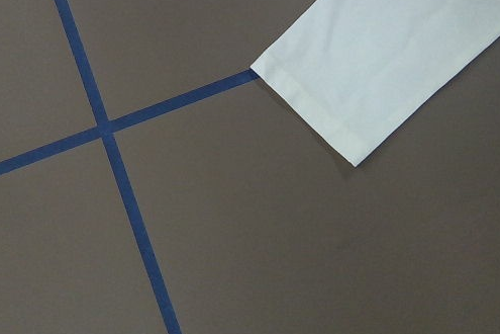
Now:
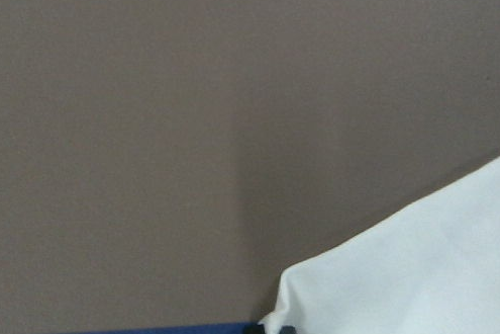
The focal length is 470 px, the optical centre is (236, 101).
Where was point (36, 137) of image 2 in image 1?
[172, 18]
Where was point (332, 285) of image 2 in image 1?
[301, 35]
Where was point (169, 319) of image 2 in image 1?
[244, 68]
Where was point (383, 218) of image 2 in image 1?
[312, 6]
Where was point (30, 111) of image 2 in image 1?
[166, 10]
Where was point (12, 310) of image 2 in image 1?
[185, 82]
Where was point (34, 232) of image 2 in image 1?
[183, 52]
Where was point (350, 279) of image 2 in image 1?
[306, 31]
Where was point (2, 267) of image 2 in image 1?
[176, 68]
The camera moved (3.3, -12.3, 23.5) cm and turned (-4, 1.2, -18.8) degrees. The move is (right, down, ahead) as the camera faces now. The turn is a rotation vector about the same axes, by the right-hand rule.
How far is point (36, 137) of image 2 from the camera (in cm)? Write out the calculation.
In image 1: (172, 18)
Lens distortion: small
Corrected for the turn = (172, 18) rotated by (4, -1.2, 18.8) degrees = (197, -34)
Parallax in y = -34 − 137 = -171 px
Pixels from centre = -34 − 101 = -135 px
Depth = (focal length × move down − pixels from centre × move ahead) / parallax = (470 × (-12.3) − (-135) × 23.5) / (-171) = (-5781 − (-3172.5)) / (-171) = -2608.5 / (-171) = 15.3 cm
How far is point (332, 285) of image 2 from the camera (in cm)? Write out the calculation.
In image 1: (301, 35)
Lens distortion: small
Corrected for the turn = (301, 35) rotated by (4, -1.2, 18.8) degrees = (315, 25)
Parallax in y = 25 − 285 = -260 px
Pixels from centre = 25 − 101 = -76 px
Depth = (focal length × move down − pixels from centre × move ahead) / parallax = (470 × (-12.3) − (-76) × 23.5) / (-260) = (-5781 − (-1786)) / (-260) = -3995 / (-260) = 15.4 cm
